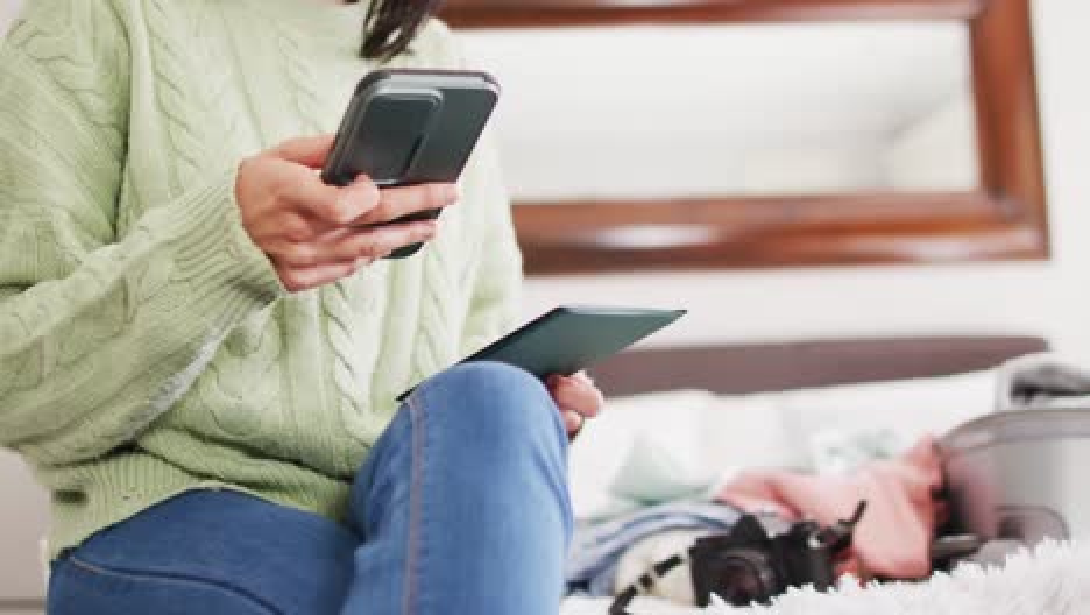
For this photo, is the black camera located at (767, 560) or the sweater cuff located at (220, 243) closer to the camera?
the sweater cuff

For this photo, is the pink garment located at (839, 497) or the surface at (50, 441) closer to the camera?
the surface at (50, 441)

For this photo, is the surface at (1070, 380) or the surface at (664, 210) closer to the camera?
the surface at (1070, 380)

